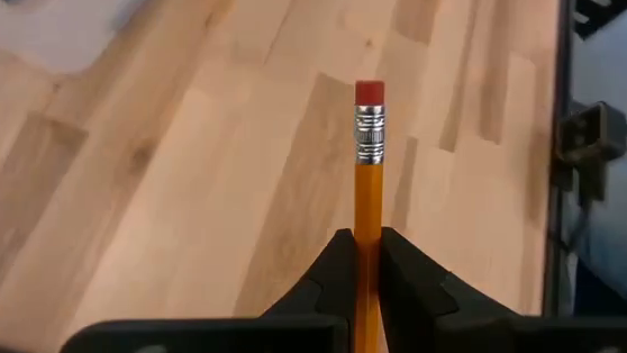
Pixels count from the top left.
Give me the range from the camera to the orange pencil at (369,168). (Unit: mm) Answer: It's about 90 millimeters away.
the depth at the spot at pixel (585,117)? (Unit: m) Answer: Maybe 0.316 meters.
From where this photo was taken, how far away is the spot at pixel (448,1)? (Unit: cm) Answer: Maybe 37.4 centimeters.
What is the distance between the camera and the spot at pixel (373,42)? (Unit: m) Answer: It's roughly 0.333 meters from the lens.
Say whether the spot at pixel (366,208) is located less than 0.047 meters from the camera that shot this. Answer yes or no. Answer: No.
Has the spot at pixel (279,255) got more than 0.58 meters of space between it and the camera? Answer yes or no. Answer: No.
